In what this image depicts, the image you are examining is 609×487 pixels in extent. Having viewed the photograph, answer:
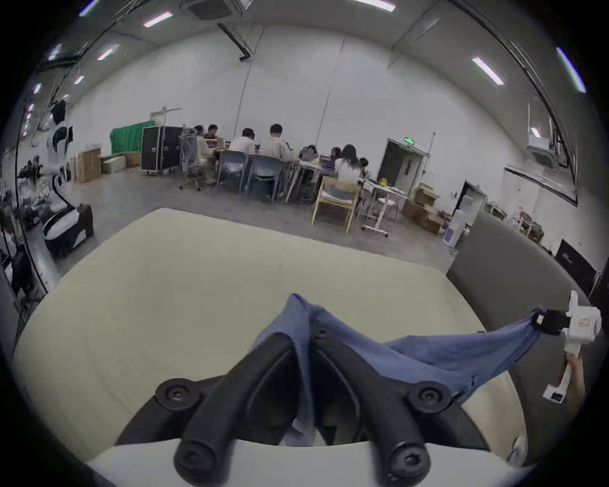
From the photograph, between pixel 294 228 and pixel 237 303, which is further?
pixel 294 228

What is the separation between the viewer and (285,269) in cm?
71.2

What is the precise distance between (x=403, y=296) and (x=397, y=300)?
2.09 inches

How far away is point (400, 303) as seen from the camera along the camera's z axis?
0.664m

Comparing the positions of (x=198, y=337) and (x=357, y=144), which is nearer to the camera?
(x=198, y=337)

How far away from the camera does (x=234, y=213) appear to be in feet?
7.648

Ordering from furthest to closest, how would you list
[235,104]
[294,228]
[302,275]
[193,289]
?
[235,104]
[294,228]
[302,275]
[193,289]

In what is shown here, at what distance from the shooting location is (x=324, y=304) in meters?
0.588

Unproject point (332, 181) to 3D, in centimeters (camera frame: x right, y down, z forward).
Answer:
(36.6, -82.4, 226.5)

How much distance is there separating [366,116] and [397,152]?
1.772m

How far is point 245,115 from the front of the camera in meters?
4.397

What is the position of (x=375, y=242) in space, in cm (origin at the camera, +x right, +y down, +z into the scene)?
(105.5, -3.5, 256.6)

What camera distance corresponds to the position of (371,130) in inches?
176.27

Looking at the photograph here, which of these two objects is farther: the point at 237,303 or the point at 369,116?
the point at 369,116

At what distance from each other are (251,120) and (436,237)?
635.7cm

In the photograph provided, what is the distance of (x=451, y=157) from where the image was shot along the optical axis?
14.822 ft

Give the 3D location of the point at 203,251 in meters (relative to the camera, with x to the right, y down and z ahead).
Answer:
(-0.423, 0.030, 0.682)

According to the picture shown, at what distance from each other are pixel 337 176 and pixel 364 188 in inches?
50.22

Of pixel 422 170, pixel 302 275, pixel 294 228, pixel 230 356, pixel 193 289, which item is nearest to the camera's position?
pixel 230 356

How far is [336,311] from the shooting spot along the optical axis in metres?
0.569

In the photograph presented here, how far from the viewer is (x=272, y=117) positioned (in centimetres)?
443.8

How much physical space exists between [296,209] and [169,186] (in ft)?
8.709

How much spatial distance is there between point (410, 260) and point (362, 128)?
14.095 feet
